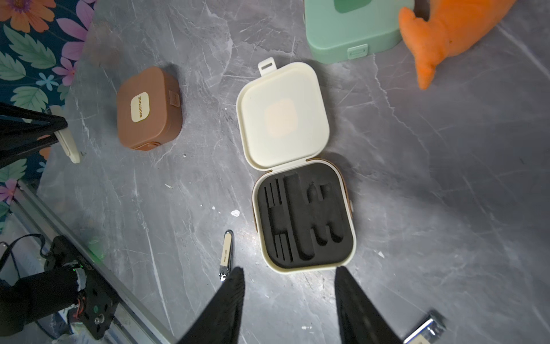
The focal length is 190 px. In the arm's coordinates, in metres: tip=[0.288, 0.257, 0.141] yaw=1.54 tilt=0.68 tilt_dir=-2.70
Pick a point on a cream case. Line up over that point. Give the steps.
Cream case: pixel (304, 214)
Going straight down, the gripper lands at: (318, 234)
Error right in the picture ≈ -0.016 m
Error up in the picture ≈ 0.021 m
Picture right, in the arm's axes = (cos(yaw), sin(yaw)) = (cos(1.54), sin(1.54)) = (0.031, 1.000)
Picture up, in the arm's axes = (-sin(yaw), cos(yaw)) = (-1.000, 0.031)
Move = error right × picture right + error up × picture up = -0.016 × (0.031, 1.000) + 0.021 × (-1.000, 0.031) = (-0.021, -0.015) m
Target = tip + move = (0.288, 0.257) + (-0.021, -0.015) = (0.267, 0.242) m
Distance to move = √((-0.021)² + (-0.015)²) = 0.026 m
Lined up to begin with (within 0.02 m)? 0.026 ≥ 0.02, so no
